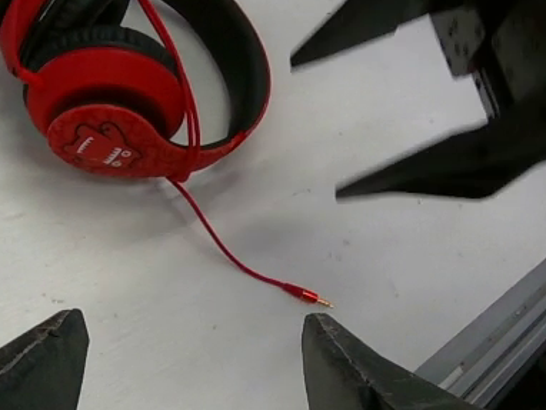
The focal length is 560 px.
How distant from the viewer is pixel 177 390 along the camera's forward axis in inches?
12.11

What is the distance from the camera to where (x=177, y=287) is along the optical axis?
13.27 inches

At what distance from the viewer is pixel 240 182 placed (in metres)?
0.40

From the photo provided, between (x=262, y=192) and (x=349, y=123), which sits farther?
(x=349, y=123)

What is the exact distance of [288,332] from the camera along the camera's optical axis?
365 mm

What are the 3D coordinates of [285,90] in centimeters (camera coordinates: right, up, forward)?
(0.9, 9.1, 46.8)

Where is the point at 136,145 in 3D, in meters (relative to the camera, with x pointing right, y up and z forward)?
(-0.073, 0.032, 0.299)

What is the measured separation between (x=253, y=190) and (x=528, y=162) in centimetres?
19.4

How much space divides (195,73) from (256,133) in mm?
63

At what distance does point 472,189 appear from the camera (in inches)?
11.60

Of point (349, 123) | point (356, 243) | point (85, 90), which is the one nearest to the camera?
point (85, 90)

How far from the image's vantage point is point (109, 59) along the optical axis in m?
0.28

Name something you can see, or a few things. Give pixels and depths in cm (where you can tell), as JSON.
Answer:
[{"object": "headphones", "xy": [125, 100], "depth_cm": 28.9}, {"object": "loose cord", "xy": [223, 246]}]

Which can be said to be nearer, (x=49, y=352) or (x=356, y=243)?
(x=49, y=352)

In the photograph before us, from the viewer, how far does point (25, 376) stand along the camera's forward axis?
96mm

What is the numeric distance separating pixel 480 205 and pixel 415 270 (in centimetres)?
12.6

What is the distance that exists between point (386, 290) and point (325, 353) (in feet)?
1.05

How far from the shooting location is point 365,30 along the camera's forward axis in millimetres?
311
